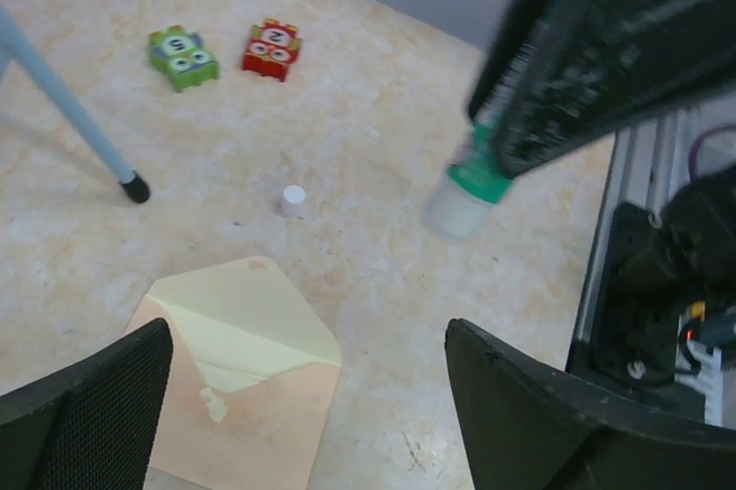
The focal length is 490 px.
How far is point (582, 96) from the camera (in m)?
0.115
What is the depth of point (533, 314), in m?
0.424
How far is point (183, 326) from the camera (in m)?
0.369
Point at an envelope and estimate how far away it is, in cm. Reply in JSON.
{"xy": [256, 359], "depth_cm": 36.7}
